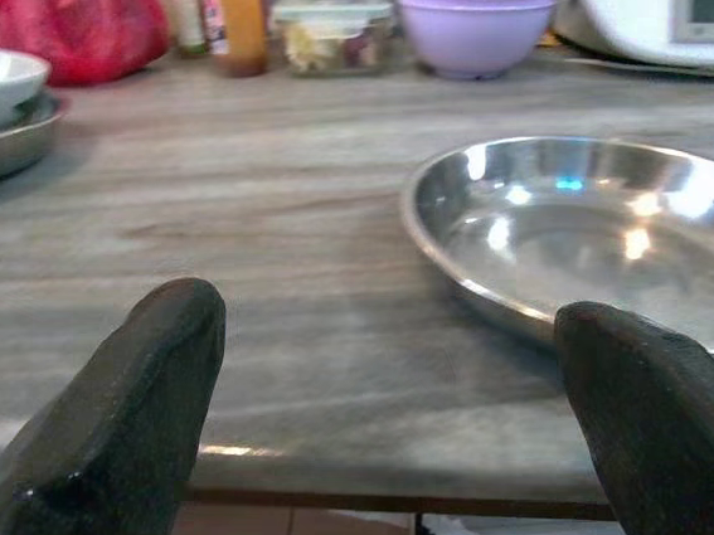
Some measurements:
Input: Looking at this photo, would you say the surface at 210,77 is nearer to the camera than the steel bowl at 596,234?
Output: No
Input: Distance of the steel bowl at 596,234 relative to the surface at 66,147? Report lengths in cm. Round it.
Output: Taking depth into account, the surface at 66,147 and the steel bowl at 596,234 are 33 cm apart.
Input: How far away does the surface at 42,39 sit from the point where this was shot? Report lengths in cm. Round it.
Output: Along the camera's viewing axis, the surface at 42,39 is 46 cm out.
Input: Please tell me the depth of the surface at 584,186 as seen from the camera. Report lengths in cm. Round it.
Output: Looking through the camera, the surface at 584,186 is about 24 cm away.
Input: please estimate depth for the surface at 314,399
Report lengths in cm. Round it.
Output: The surface at 314,399 sits 16 cm from the camera.
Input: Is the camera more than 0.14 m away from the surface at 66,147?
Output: Yes
